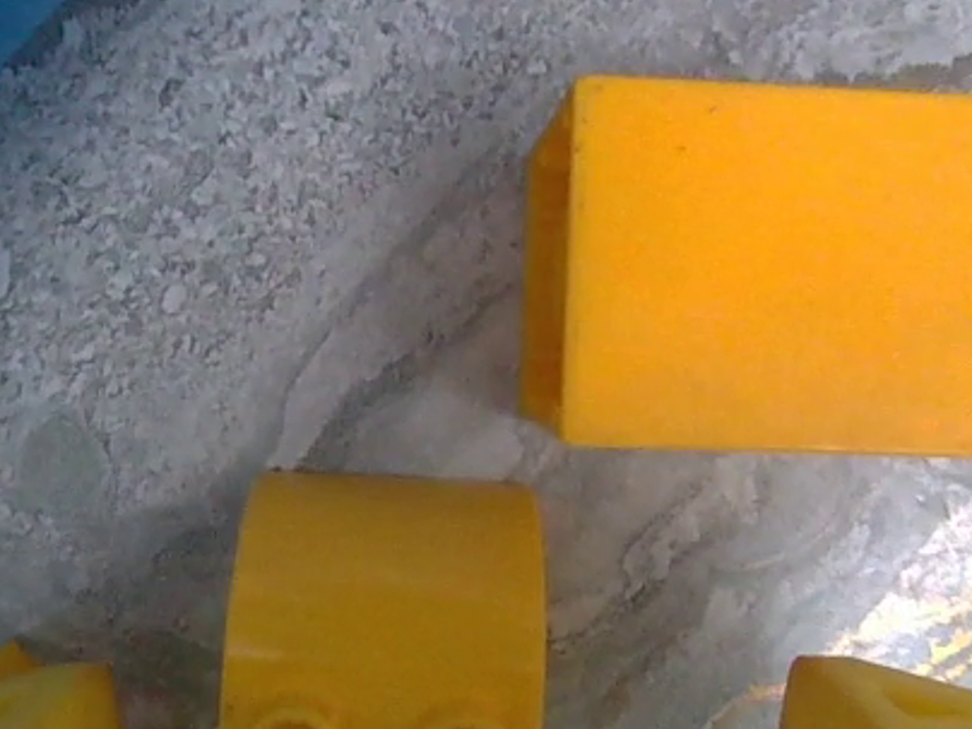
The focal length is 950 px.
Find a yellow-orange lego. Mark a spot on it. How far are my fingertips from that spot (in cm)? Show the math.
Where the fingertips would meet: pixel (446, 715), depth ≈ 9.3 cm
Yellow-orange lego: pixel (766, 263), depth ≈ 8.0 cm
Ahead = object depth − fingertip depth = 8.0 − 9.3 = -1.3 cm
Right of the fingertips ≈ 2.7 cm
Down from the fingertips ≈ -4.3 cm
Straight-line distance = √(ahead² + right² + down²) = √((-1.3)² + 2.7² + (-4.3)²) = 5.2 cm
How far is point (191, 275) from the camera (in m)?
0.110
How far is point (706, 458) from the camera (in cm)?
11.2
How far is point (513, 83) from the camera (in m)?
0.111
